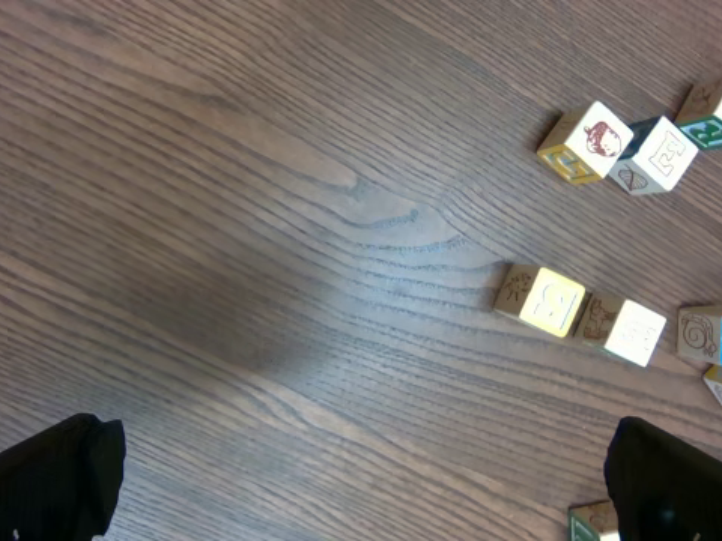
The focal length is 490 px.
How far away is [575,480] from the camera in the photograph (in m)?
0.314

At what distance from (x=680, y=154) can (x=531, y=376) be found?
0.152 m

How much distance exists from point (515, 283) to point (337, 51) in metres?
0.161

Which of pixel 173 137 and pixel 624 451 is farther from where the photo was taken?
pixel 173 137

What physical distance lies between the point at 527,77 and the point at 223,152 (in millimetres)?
180

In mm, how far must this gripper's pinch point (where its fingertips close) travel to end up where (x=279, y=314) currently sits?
177

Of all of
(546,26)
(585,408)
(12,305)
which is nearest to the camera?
(12,305)

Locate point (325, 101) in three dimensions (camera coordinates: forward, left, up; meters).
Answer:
(0.264, 0.019, 0.092)

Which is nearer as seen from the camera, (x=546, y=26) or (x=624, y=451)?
(x=624, y=451)

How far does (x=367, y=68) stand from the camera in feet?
0.878

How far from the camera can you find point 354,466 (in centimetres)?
28.2

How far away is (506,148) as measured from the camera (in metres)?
0.287

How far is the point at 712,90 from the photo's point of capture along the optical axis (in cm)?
28.9

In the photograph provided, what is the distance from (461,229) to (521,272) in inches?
1.64

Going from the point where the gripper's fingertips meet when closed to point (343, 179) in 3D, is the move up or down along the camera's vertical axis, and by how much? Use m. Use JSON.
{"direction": "up", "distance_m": 0.084}

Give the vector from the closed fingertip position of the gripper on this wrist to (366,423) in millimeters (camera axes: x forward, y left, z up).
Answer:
(186, -7, -54)

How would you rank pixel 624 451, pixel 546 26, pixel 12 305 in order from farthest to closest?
pixel 546 26, pixel 12 305, pixel 624 451

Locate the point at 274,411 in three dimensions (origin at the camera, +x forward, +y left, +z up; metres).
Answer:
(0.270, 0.048, -0.078)

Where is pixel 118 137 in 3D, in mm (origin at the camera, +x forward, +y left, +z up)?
(244, 124, 68)

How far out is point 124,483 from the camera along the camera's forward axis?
25.6cm

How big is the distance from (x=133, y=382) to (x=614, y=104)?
1.053 ft

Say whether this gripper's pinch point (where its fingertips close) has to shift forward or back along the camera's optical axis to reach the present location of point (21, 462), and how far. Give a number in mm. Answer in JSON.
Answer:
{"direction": "back", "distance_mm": 24}

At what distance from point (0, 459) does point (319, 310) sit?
7.95 inches

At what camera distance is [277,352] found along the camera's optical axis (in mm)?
268

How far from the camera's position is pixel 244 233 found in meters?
0.260

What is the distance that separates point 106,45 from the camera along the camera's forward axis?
0.239 metres

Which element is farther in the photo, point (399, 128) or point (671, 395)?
point (671, 395)
